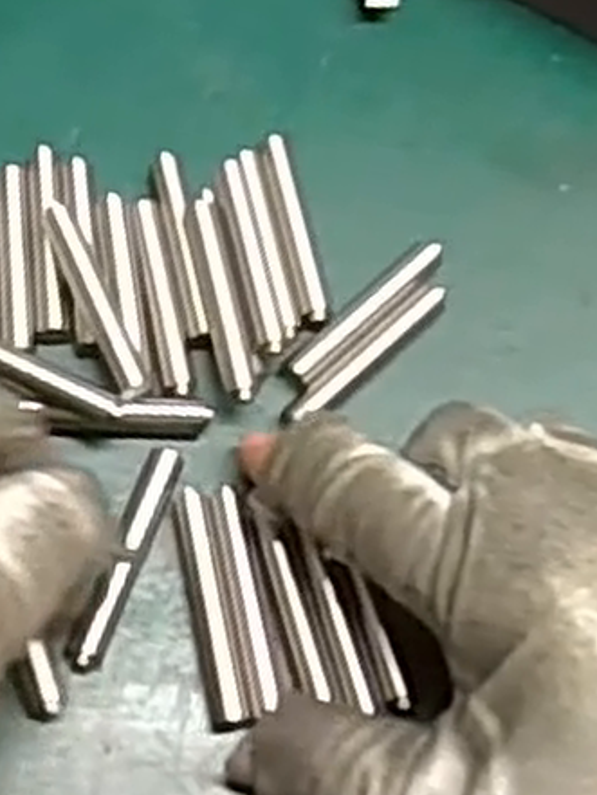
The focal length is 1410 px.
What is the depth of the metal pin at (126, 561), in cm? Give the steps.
Edge pixels: (172, 448), (76, 672)
True size ~ 5.1 cm
Size in pixels = sqrt((172 - 76)**2 + (672 - 448)**2) = 244 px
Depth = focal length * true size / size in pixels = 1410 * 5.1 / 244 = 29.5 cm
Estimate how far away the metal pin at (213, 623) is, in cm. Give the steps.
Edge pixels: (188, 486), (234, 731)
True size ~ 5.1 cm
Size in pixels = sqrt((234 - 188)**2 + (731 - 486)**2) = 249 px
Depth = focal length * true size / size in pixels = 1410 * 5.1 / 249 = 28.9 cm
